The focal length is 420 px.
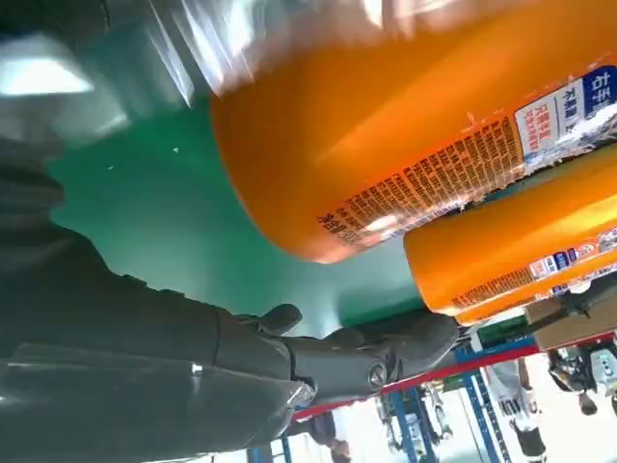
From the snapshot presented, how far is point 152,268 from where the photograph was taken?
322 mm

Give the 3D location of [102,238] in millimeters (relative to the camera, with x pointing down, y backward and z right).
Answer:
(4, -260, -121)

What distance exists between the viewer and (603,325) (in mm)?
925

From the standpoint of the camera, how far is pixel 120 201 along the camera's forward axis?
0.225 meters

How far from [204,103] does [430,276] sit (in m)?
0.201

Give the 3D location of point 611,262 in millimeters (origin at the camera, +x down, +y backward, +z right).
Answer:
(29, -352, 277)

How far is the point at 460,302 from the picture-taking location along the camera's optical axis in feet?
1.001

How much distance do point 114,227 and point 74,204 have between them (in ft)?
0.112

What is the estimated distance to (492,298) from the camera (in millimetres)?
312

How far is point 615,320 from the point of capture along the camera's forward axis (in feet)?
3.005

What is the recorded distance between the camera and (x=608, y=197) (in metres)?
0.245

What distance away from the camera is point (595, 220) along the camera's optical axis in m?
0.251

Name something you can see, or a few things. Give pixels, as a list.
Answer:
- bottle (441, 125)
